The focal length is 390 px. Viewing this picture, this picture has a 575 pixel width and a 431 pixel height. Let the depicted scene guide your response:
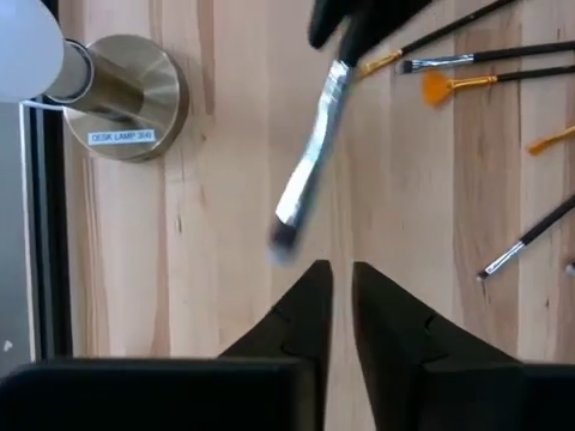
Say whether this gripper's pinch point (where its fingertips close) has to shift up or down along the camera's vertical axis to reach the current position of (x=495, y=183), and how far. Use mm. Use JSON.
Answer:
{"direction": "up", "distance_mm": 42}

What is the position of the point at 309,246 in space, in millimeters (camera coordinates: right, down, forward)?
(17, 23, 294)

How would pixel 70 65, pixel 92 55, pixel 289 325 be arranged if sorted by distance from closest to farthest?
pixel 289 325 → pixel 70 65 → pixel 92 55

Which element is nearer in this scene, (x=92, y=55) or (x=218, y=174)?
(x=92, y=55)

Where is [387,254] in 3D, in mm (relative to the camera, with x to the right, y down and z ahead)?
(73, 29, 281)

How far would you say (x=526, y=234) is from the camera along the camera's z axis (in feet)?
0.84

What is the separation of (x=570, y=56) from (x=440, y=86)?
8.5cm

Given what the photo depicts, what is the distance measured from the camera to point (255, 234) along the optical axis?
11.95 inches

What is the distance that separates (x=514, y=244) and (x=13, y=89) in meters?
0.31

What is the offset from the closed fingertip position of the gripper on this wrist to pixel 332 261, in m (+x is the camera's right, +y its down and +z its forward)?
(0.019, 0.014, 0.182)

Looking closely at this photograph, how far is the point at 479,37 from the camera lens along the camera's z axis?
26.0 centimetres

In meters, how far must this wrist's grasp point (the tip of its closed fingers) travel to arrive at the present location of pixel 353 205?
0.18

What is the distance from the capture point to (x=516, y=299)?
261 millimetres

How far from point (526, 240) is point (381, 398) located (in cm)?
23.0

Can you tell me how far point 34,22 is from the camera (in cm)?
19.3

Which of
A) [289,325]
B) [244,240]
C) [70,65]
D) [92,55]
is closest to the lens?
[289,325]

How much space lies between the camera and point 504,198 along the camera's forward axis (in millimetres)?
260

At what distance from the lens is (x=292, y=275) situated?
29.8 centimetres

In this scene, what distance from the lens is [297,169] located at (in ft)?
0.96

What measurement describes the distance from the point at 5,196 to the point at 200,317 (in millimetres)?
1426

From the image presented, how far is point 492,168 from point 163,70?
251mm

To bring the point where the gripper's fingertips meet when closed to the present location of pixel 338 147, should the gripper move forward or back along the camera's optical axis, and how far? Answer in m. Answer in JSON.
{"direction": "forward", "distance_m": 0.177}

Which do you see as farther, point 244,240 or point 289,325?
point 244,240

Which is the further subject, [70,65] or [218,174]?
[218,174]

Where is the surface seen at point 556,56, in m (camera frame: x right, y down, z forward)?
(0.180, -0.106, 0.249)

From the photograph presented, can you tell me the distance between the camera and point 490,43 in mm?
259

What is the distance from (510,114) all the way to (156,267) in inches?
11.49
